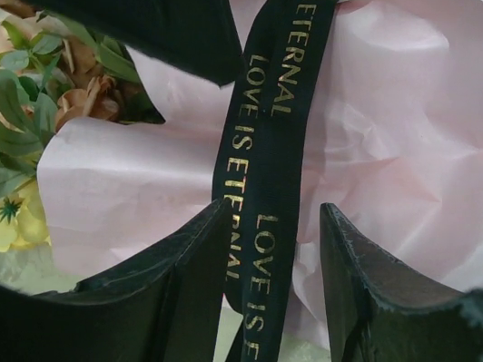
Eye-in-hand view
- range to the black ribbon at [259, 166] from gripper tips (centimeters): 3.7
